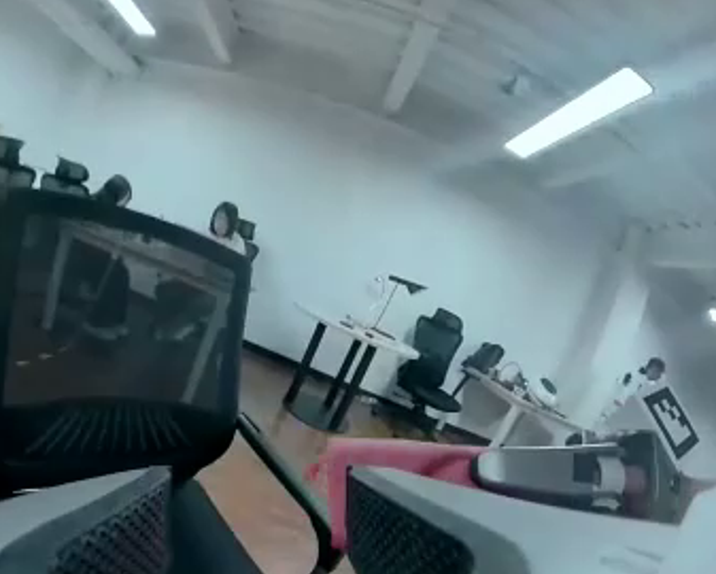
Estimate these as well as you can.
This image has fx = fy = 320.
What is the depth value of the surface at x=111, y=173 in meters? 2.61 m, roughly.
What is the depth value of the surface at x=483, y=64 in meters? 2.29 m, roughly.
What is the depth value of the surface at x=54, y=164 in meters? 2.60 m, roughly.
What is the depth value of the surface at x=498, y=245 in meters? 3.21 m, roughly.
